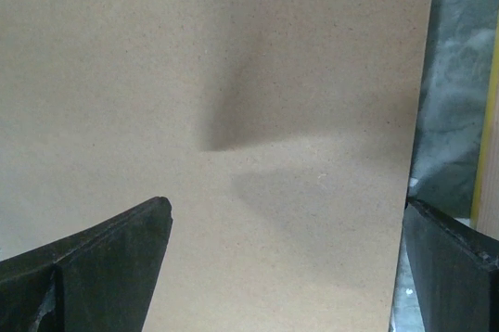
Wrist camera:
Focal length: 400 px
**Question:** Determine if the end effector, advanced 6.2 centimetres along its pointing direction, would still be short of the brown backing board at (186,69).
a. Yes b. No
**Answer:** b. No

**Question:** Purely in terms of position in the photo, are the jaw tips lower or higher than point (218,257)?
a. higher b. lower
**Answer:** a. higher

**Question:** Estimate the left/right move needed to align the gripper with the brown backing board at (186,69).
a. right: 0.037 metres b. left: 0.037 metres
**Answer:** b. left: 0.037 metres

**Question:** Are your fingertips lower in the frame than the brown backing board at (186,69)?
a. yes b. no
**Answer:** a. yes

